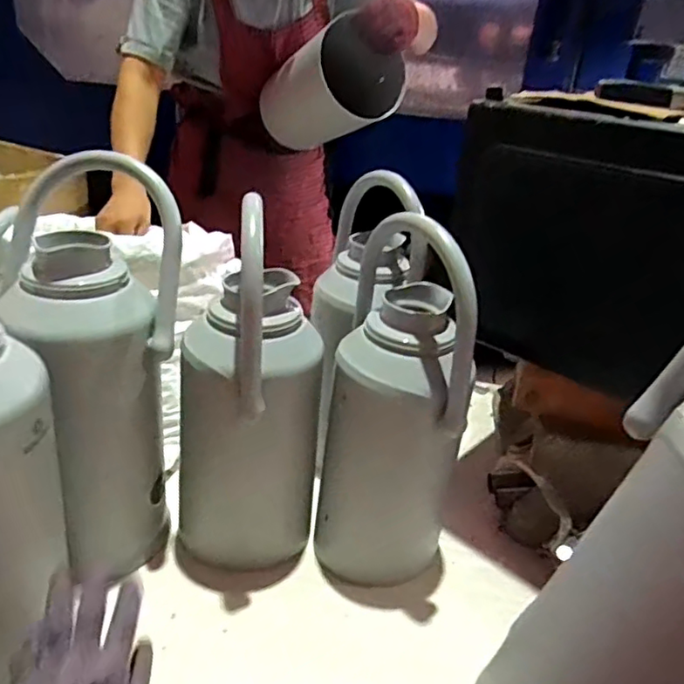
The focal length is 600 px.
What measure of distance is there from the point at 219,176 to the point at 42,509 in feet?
3.046

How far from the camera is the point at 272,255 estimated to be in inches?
55.26

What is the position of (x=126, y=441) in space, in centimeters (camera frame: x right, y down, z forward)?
(-23.1, 10.7, 63.8)

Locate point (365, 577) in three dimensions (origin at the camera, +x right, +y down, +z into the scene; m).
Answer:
(0.030, 0.304, 0.773)

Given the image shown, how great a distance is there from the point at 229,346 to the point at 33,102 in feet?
5.235

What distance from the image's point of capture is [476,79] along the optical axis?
5.901 ft

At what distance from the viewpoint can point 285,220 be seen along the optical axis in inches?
54.81

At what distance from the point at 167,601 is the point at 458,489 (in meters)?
0.464

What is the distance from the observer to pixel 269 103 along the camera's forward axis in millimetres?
1149

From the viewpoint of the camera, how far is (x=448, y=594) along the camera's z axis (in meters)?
0.729

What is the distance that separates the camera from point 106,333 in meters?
0.572

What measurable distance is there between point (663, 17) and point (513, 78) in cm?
40.0

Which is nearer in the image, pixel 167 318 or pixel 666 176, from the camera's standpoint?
pixel 666 176

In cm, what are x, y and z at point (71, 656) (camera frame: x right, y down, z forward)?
(-20.9, 24.3, 46.1)

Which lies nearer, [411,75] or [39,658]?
[39,658]

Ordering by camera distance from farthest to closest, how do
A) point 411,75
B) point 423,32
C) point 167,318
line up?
1. point 411,75
2. point 423,32
3. point 167,318

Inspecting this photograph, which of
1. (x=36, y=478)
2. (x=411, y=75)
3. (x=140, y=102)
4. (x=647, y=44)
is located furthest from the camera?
(x=411, y=75)

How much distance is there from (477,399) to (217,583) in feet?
2.118

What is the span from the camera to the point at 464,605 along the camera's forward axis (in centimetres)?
71.8

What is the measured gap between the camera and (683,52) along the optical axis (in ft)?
5.096

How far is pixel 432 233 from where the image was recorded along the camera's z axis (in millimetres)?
581

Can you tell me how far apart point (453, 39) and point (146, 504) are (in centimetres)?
163.5

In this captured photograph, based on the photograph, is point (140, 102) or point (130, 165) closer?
point (130, 165)
